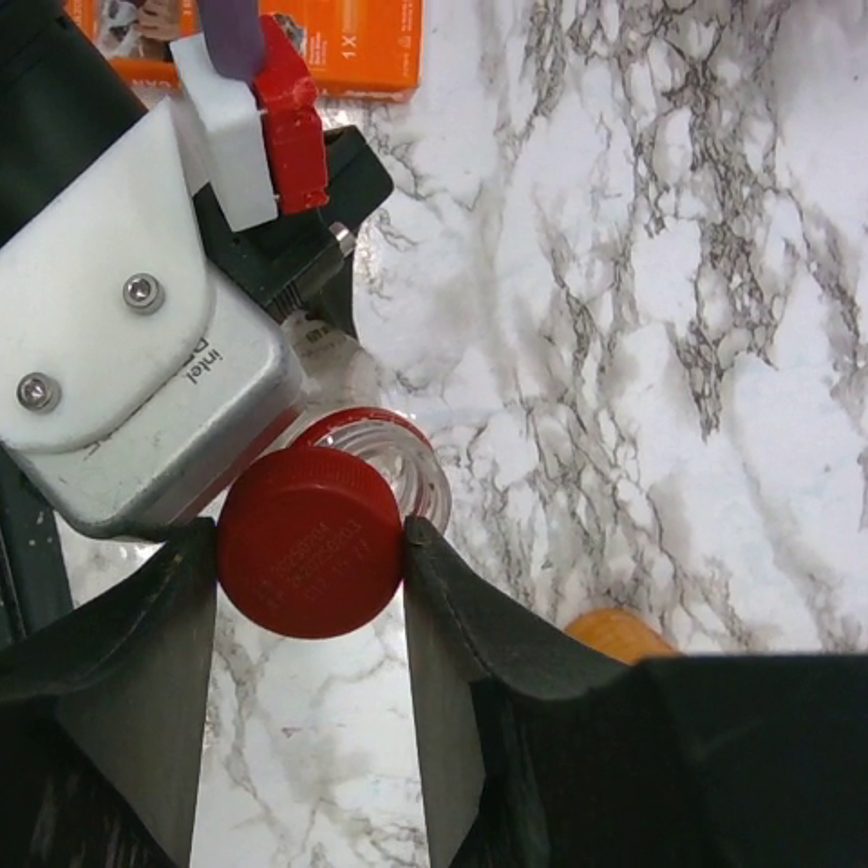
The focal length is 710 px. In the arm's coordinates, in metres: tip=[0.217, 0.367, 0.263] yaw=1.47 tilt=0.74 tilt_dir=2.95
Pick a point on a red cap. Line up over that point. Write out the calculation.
Red cap: pixel (310, 550)
Going straight down, the gripper lands at: (312, 531)
Error right in the picture: about -0.001 m
Error up in the picture: about 0.000 m
Picture right, in the arm's axes = (cos(yaw), sin(yaw)) = (cos(1.47), sin(1.47)) = (0.101, 0.995)
Picture up, in the arm's axes = (-sin(yaw), cos(yaw)) = (-0.995, 0.101)
Move = error right * picture right + error up * picture up = -0.001 * (0.101, 0.995) + 0.000 * (-0.995, 0.101) = (0.000, -0.001) m
Target = tip + move = (0.217, 0.367) + (0.000, -0.001) = (0.217, 0.366) m
Distance to move = sqrt(0.000^2 + (-0.001)^2) = 0.001 m
Lined up already (within 0.02 m)? 0.001 < 0.02, so yes
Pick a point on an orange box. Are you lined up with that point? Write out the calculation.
Orange box: pixel (358, 46)
Going straight down, the gripper lands at: (312, 531)
Error right in the picture: about 0.035 m
Error up in the picture: about 0.180 m
Picture right, in the arm's axes = (cos(yaw), sin(yaw)) = (cos(1.47), sin(1.47)) = (0.101, 0.995)
Picture up, in the arm's axes = (-sin(yaw), cos(yaw)) = (-0.995, 0.101)
Move = error right * picture right + error up * picture up = 0.035 * (0.101, 0.995) + 0.180 * (-0.995, 0.101) = (-0.176, 0.053) m
Target = tip + move = (0.217, 0.367) + (-0.176, 0.053) = (0.041, 0.420) m
Distance to move = sqrt((-0.176)^2 + 0.053^2) = 0.184 m
Lined up (within 0.02 m)? 0.184 >= 0.02, so no
